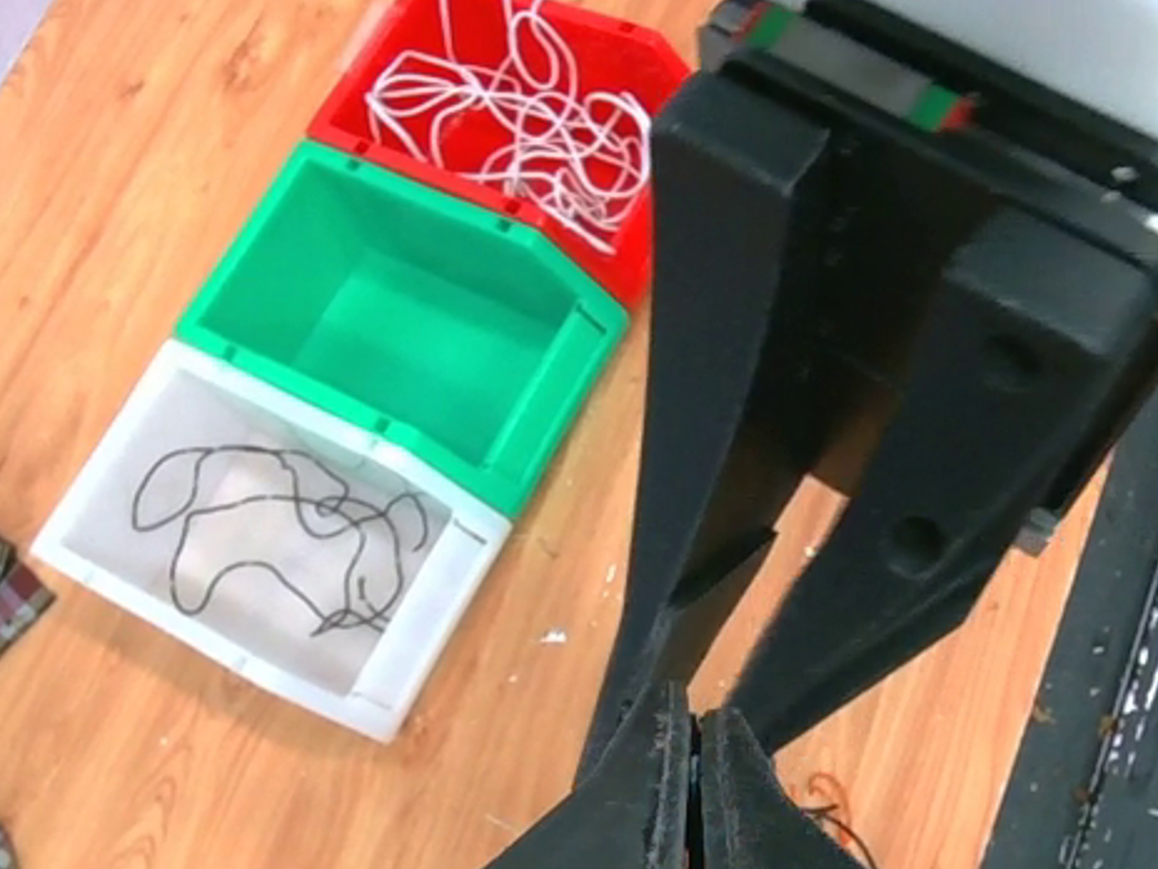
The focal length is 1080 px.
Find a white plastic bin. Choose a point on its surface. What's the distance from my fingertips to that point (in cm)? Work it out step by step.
Where the fingertips would meet: at (695, 722), depth ≈ 14.9 cm
White plastic bin: at (340, 620), depth ≈ 54.2 cm
Forward = object depth − fingertip depth = 54.2 − 14.9 = 39.3 cm
Right of the fingertips ≈ -18.0 cm
Down from the fingertips ≈ -0.2 cm
Distance = √(forward² + right² + down²) = √(39.3² + (-18.0)² + (-0.2)²) = 43.2 cm
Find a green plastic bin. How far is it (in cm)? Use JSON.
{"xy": [390, 300], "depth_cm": 59.3}
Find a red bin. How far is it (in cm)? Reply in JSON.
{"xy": [625, 58], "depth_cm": 54.2}
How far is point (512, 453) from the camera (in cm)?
51.4
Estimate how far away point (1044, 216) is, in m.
0.121
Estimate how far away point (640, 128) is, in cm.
55.3
